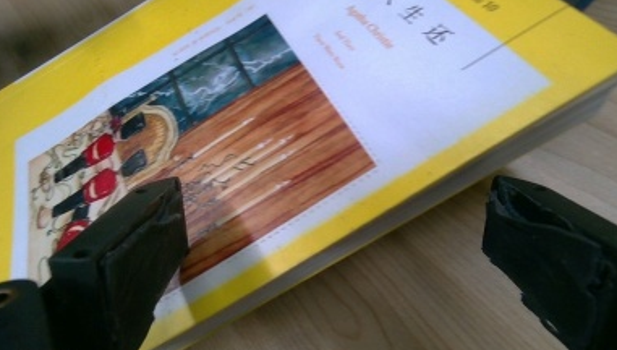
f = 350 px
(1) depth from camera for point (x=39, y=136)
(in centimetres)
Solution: 13.8 centimeters
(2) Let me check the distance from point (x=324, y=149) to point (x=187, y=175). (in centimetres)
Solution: 4.4 centimeters
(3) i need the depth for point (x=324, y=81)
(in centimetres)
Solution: 10.8 centimeters
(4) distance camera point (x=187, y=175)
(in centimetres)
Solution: 10.9 centimeters
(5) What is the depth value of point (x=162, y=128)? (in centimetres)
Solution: 12.0 centimeters
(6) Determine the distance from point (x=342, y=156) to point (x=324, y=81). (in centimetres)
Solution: 2.7 centimeters
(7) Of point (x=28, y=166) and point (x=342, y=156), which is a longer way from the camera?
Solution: point (x=28, y=166)
